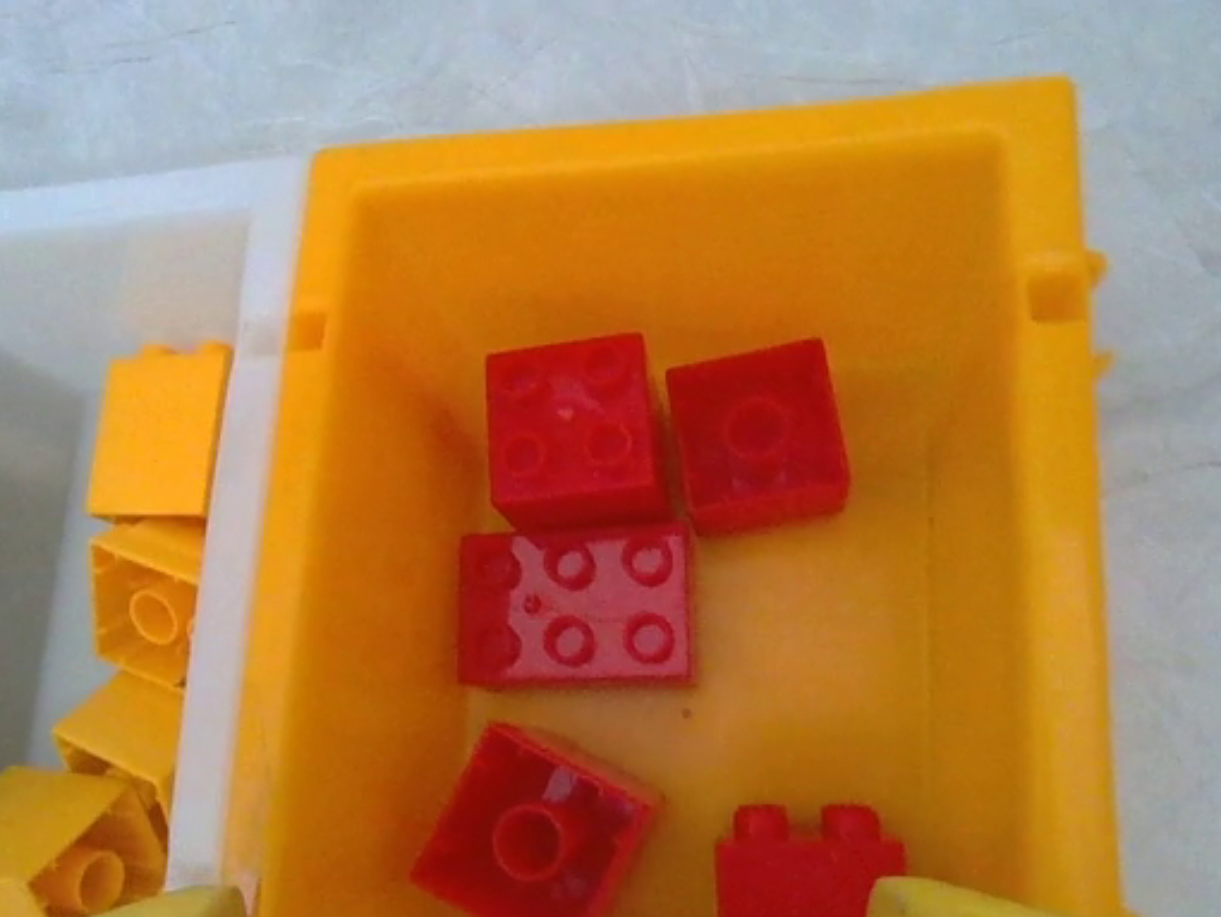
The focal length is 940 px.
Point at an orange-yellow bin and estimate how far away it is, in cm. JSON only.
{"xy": [903, 647], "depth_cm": 19.3}
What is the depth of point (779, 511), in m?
0.192
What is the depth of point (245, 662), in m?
0.146
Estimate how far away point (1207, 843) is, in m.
0.175
